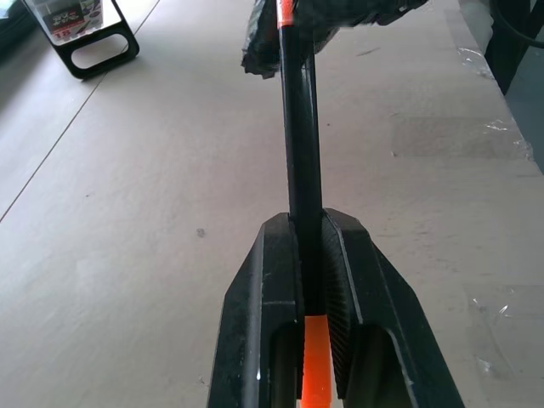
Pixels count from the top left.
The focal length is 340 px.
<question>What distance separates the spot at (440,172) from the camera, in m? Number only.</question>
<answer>0.22</answer>
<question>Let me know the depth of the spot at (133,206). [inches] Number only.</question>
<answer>9</answer>
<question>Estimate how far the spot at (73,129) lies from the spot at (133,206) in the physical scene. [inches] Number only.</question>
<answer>5</answer>
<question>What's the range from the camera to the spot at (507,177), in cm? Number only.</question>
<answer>21</answer>
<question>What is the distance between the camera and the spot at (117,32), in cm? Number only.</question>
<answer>35</answer>
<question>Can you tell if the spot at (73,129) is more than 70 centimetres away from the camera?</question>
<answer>nope</answer>
